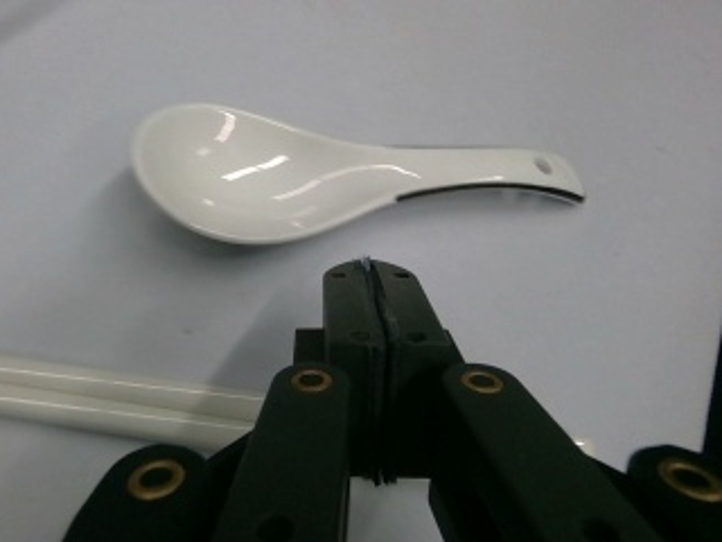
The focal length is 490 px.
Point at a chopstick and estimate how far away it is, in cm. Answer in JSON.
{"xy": [190, 414], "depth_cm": 11.5}
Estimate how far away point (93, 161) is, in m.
0.142
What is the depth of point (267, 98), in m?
0.162
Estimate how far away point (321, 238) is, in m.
0.142
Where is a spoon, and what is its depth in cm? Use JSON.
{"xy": [258, 181], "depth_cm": 13.4}
